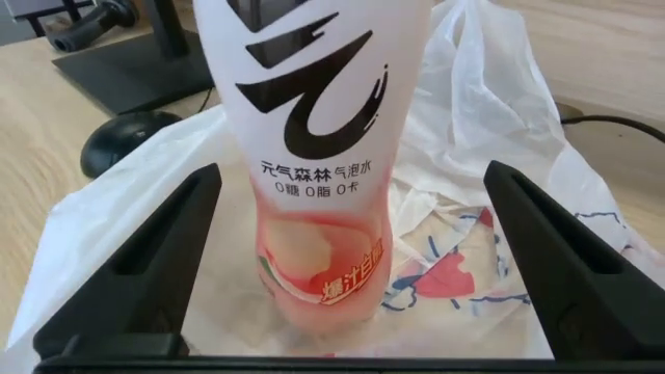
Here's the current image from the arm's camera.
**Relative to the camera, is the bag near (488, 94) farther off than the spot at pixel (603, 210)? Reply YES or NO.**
YES

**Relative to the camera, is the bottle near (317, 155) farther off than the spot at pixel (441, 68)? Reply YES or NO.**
NO

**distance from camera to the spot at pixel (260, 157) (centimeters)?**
8.9 cm or so.

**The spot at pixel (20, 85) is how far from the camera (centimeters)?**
Looks like 38.9 cm.

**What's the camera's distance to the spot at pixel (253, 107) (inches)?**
Close to 3.1 in.

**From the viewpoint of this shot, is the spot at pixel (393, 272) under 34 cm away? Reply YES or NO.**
YES

